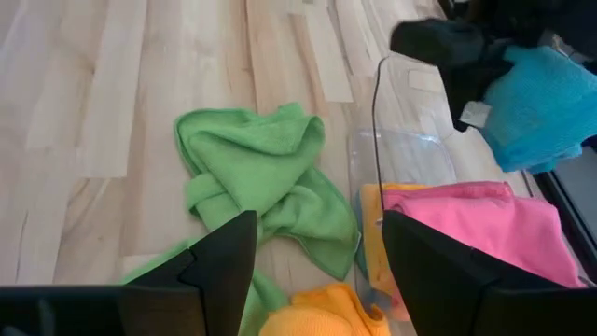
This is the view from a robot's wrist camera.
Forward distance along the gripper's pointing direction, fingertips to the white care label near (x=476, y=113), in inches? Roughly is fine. approximately 6 inches
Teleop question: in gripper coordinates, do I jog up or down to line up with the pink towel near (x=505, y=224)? down
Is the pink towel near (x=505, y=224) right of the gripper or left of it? right
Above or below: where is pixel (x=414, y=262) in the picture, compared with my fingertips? below
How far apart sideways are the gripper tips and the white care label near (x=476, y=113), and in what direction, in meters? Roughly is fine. 0.14 meters to the right
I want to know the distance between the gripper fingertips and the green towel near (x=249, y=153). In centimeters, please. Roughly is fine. approximately 20 centimeters
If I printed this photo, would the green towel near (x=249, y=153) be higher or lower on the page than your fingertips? higher
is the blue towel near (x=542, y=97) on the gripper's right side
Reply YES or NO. YES
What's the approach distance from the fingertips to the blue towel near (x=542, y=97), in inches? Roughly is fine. approximately 5 inches
